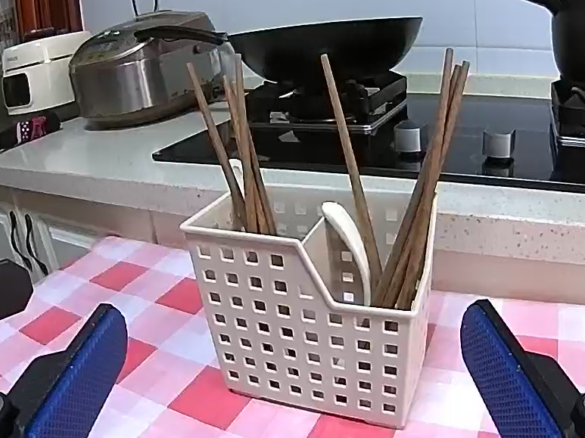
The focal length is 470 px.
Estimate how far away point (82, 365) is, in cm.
9.1
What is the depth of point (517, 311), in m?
0.389
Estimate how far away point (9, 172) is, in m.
0.724
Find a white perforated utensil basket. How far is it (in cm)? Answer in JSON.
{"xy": [289, 343], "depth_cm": 29.1}
